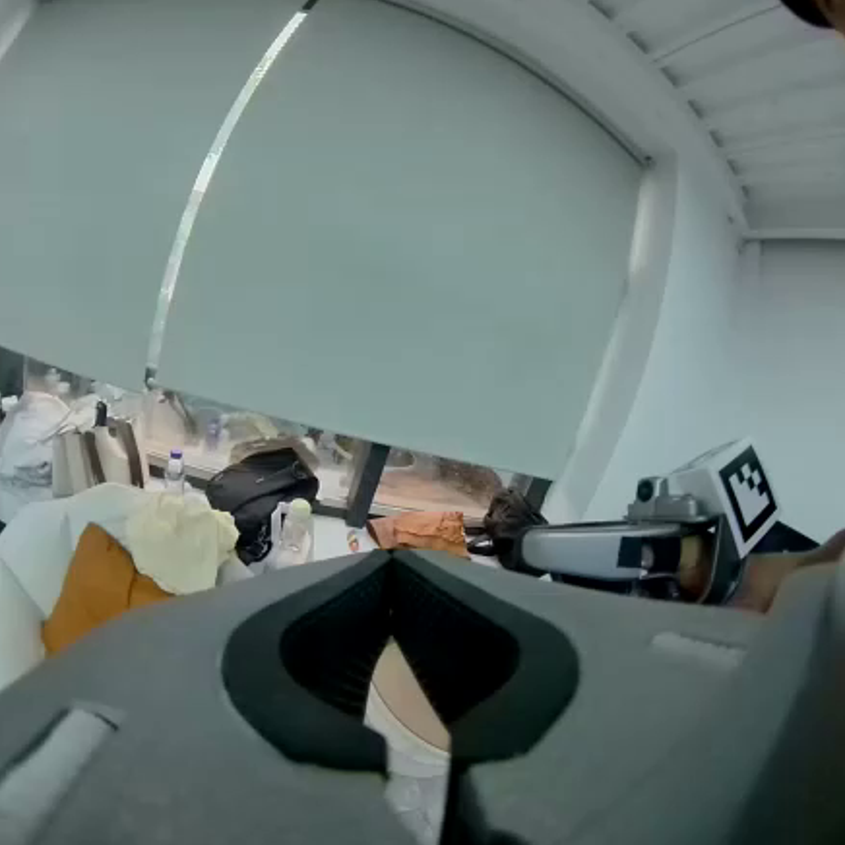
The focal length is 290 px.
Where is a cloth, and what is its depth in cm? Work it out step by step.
Position in the image: (421, 530)
Opposite edges: (373, 534), (464, 534)
Span in the image = 464 − 373 = 91 px
True span ≈ 36.6 cm
Depth = focal length × true span ÷ span in the image = 290 × 36.6 ÷ 91 = 116.6 cm
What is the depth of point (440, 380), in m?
1.055
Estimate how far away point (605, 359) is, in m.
1.233
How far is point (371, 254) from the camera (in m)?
0.895
